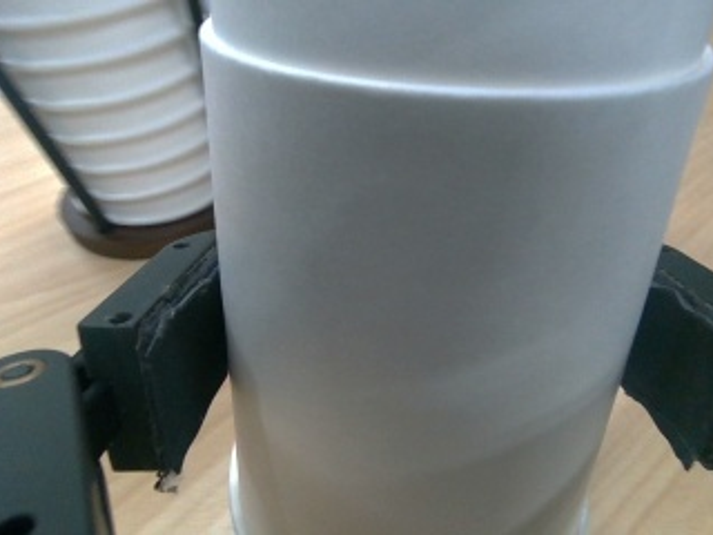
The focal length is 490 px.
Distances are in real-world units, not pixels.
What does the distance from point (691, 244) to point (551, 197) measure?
0.684ft

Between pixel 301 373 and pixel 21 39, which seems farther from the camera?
pixel 21 39

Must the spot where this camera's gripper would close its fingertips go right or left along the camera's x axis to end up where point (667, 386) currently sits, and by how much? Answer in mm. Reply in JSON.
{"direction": "right", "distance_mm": 34}

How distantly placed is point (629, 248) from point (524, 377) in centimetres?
2.1

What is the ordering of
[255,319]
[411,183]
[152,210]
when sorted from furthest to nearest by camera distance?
[152,210] > [255,319] > [411,183]

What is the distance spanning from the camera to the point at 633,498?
13.8 centimetres

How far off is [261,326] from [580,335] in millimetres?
43

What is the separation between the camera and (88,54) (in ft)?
0.590

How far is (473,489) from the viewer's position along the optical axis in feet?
0.236

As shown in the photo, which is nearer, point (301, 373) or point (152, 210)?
point (301, 373)

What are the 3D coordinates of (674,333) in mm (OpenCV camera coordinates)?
(50, 10, 73)

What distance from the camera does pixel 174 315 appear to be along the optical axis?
0.251 ft

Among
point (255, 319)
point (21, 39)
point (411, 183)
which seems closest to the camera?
point (411, 183)

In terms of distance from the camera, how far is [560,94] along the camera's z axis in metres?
0.044

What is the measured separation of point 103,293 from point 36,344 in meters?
0.032

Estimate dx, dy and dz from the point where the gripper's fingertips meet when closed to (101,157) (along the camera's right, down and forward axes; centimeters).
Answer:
(-12.2, -4.8, 9.6)

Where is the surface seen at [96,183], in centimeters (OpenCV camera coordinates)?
(-11.2, -3.6, 21.6)

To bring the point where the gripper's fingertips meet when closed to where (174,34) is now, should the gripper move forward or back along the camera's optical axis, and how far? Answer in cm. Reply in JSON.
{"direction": "forward", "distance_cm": 8.2}

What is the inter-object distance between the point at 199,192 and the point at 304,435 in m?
0.181

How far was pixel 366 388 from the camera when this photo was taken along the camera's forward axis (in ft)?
0.209

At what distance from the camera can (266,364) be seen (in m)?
0.072

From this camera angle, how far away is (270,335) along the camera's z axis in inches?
2.68

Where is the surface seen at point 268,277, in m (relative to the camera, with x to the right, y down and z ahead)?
(-0.011, 0.001, 0.063)

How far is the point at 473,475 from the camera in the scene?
0.070 meters

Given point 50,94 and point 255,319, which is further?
point 50,94

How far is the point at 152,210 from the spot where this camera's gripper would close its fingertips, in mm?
162
